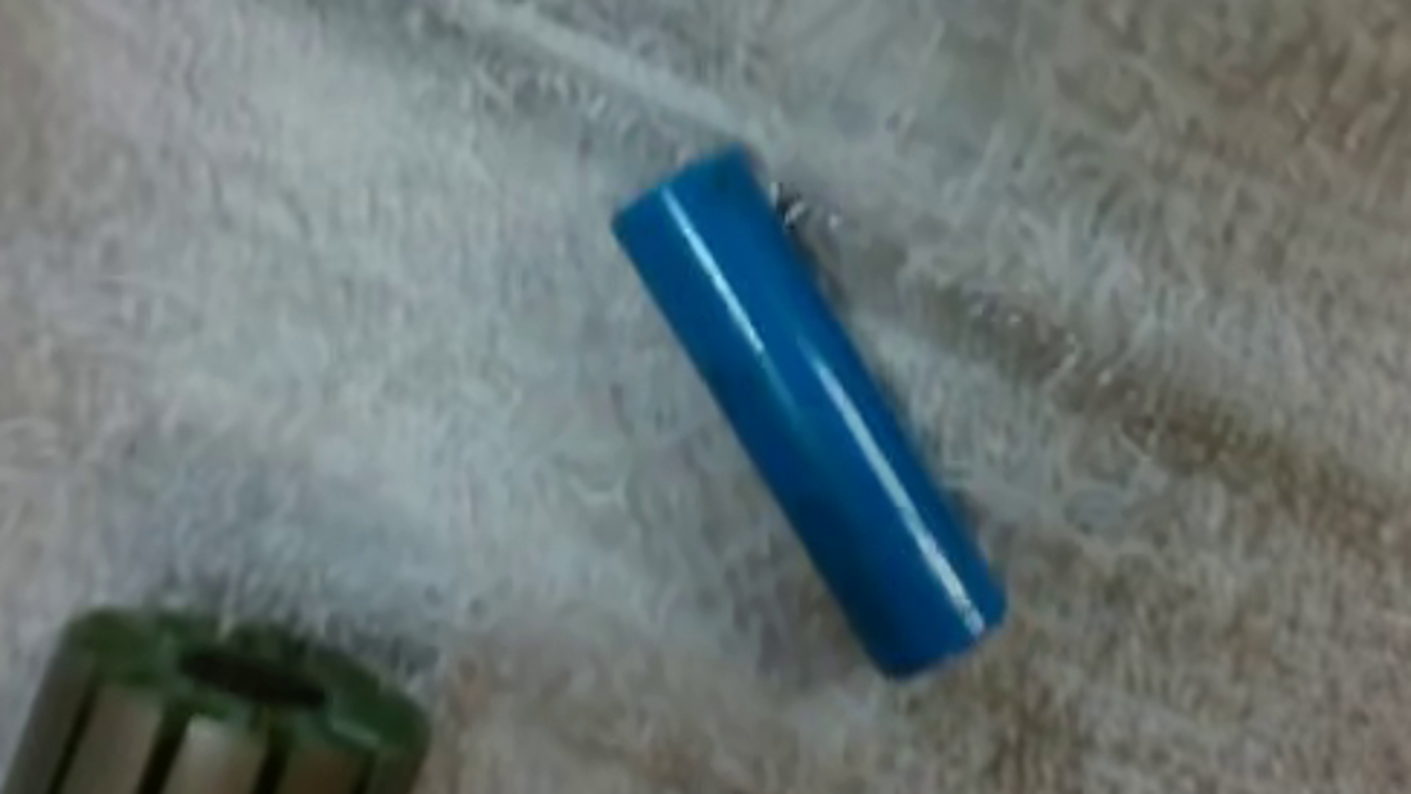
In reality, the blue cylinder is 0.7 in wide.
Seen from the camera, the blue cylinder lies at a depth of 8.0 in.
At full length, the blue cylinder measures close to 2.5 in.
